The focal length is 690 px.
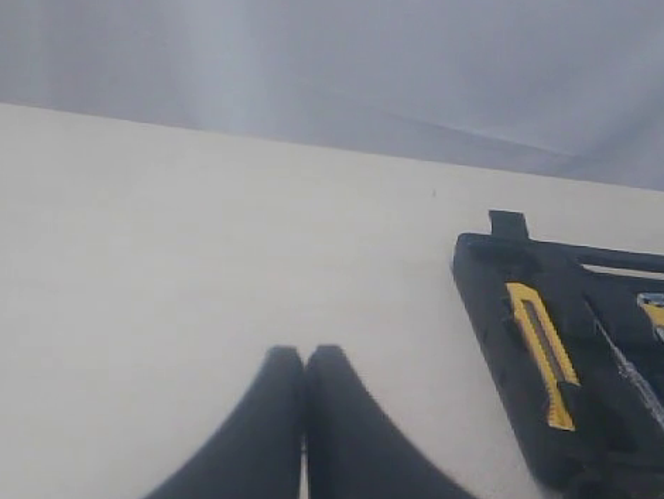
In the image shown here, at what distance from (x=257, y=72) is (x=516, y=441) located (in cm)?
72.0

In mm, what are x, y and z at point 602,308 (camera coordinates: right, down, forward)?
(175, 38, 462)

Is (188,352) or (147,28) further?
(147,28)

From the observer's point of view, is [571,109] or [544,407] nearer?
[544,407]

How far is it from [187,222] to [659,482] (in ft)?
1.117

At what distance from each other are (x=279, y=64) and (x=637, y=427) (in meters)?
0.741

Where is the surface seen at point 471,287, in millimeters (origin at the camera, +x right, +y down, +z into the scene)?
(95, 26, 481)

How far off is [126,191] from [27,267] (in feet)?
0.396

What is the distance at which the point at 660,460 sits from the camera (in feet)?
1.139

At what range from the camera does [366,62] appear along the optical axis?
1017mm

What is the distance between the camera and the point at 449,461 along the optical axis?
36.4 cm

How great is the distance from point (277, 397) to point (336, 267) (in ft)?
1.321

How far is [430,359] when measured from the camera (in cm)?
43.2

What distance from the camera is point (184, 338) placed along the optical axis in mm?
404

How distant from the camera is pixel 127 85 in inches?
37.66

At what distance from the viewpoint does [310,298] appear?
1.510 ft

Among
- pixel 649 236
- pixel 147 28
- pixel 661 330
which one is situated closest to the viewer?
pixel 661 330

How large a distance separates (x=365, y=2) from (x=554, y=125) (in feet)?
1.224

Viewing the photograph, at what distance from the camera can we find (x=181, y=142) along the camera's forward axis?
632mm

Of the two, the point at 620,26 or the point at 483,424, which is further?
the point at 620,26

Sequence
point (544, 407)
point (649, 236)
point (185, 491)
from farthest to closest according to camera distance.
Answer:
point (649, 236) > point (544, 407) > point (185, 491)

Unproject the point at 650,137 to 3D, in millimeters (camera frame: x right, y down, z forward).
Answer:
(510, -180, 1135)

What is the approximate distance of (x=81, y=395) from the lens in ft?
1.166
